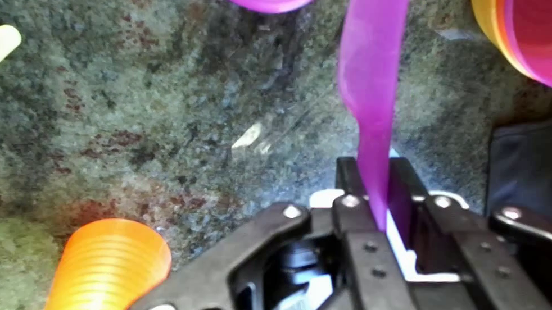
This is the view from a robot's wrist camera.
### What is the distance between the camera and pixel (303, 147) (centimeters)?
29.8 cm

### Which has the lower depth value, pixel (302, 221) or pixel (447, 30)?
pixel (302, 221)

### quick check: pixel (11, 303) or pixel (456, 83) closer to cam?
pixel (456, 83)

